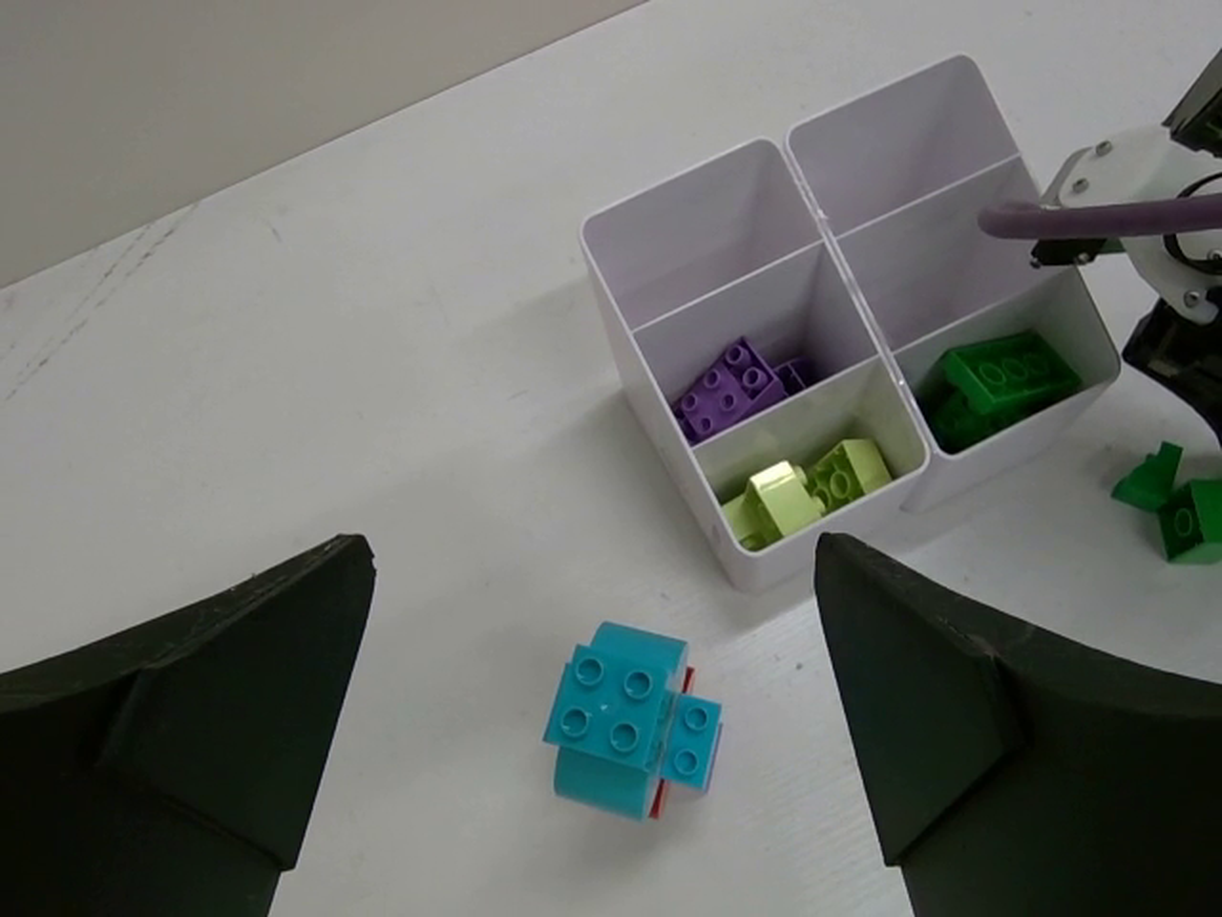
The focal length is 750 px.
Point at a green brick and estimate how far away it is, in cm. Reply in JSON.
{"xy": [1190, 516], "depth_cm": 34.0}
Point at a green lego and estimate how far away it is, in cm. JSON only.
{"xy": [1148, 486], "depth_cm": 35.8}
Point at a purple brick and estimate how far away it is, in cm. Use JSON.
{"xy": [739, 383], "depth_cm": 35.1}
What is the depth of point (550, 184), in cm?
50.2
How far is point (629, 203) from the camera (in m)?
0.315
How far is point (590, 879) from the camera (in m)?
0.332
